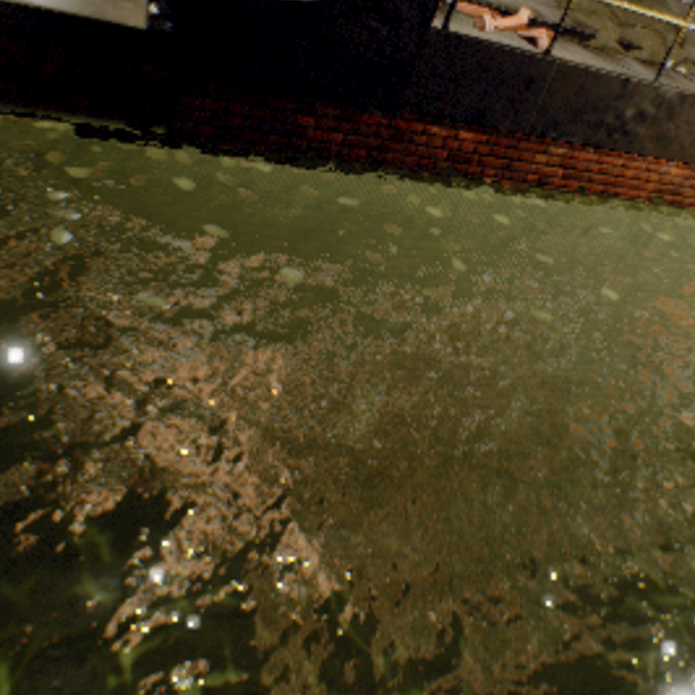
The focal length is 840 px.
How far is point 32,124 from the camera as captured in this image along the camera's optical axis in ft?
18.4

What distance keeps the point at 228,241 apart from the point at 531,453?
4.68m

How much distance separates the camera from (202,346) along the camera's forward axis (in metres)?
7.14

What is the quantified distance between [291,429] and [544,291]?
108 inches

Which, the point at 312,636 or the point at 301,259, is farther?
the point at 312,636

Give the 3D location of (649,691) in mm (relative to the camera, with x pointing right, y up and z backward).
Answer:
(2979, -3218, -8678)

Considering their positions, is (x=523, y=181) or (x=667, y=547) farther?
(x=667, y=547)

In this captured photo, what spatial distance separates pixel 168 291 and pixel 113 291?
43cm

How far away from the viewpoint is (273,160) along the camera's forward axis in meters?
5.99

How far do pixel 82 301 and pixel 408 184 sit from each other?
105 inches

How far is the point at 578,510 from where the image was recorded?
31.5 feet

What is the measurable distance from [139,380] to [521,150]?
3665mm

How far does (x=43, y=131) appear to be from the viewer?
18.6 ft

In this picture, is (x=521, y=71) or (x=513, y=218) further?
(x=513, y=218)

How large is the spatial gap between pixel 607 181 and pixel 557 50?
146 cm

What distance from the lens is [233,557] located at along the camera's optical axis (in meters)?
7.84

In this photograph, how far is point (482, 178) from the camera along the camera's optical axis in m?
6.92

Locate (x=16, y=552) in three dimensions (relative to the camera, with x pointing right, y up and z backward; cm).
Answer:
(-247, -145, -718)

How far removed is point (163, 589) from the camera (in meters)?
7.48

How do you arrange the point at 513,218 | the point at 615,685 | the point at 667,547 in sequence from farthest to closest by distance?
1. the point at 667,547
2. the point at 615,685
3. the point at 513,218

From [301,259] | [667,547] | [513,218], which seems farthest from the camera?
[667,547]

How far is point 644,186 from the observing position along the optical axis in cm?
767

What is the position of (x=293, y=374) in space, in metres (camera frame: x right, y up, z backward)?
(-0.44, -0.17, -7.73)
